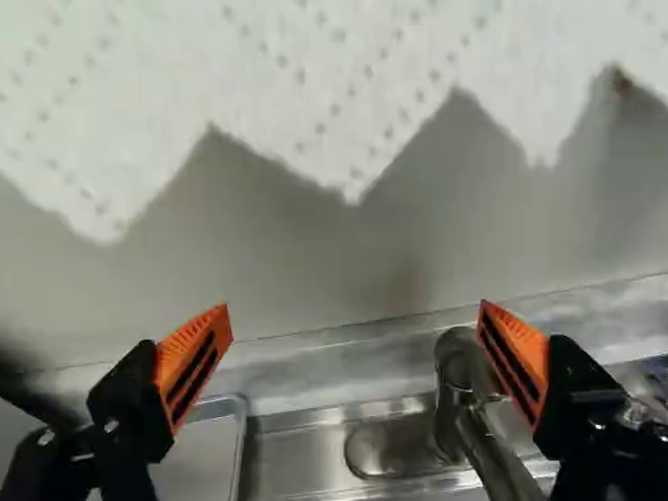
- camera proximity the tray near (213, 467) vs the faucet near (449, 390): faucet
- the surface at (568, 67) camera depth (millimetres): 210
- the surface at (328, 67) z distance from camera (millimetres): 208
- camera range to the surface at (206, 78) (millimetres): 211
